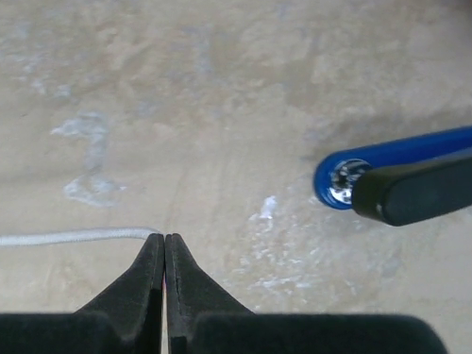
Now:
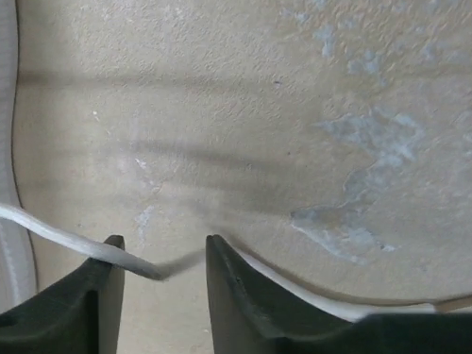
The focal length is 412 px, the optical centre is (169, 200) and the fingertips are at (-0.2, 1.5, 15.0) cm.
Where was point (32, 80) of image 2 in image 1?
out of view
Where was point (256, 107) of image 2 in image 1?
[17, 132]
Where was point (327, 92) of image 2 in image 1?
[50, 112]
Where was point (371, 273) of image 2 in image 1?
[121, 208]
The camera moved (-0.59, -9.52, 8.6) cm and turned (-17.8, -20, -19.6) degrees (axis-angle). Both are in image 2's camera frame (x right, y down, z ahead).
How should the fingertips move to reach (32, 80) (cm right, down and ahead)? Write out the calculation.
Same point in image 1: out of view, so can't triangulate
Depth by eye ≈ 17.5 cm
Right of the camera = (x − centre x) × depth / focal length = (32 − 169) × 17.5 / 412 = -5.8 cm
Down from the camera = (y − centre y) × depth / focal length = (80 − 200) × 17.5 / 412 = -5.1 cm
From the fingertips = (right, down, depth) − fingertips = (-5.8, -5.1, 17.5) − (-0.2, 1.5, 15.0) = (-5.6, -6.6, 2.5) cm
Would closing now pinch that exact spot? no
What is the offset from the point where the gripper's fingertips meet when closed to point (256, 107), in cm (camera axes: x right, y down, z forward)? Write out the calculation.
Same point in image 1: (17, 132)
Lens distortion: small
With the camera's turn undone = (17, 132) rotated by (17.8, 20, 19.6) degrees = (213, -29)
Parallax in y = -29 − 107 = -136 px
Pixels from centre = -29 − 200 = -229 px
Depth = (focal length × move down − pixels from centre × move ahead) / parallax = (412 × (-9.52) − (-229) × 8.6) / (-136) = (-3922.24 − (-1969.4)) / (-136) = -1952.84 / (-136) = 14.4 cm
Right of the camera = (x − centre x) × depth / focal length = (256 − 169) × 14.4 / 412 = 3.0 cm
Down from the camera = (y − centre y) × depth / focal length = (107 − 200) × 14.4 / 412 = -3.3 cm
From the fingertips = (right, down, depth) − fingertips = (3.0, -3.3, 14.4) − (-0.2, 1.5, 15.0) = (3.2, -4.8, -0.6) cm
Would closing now pinch that exact spot? no
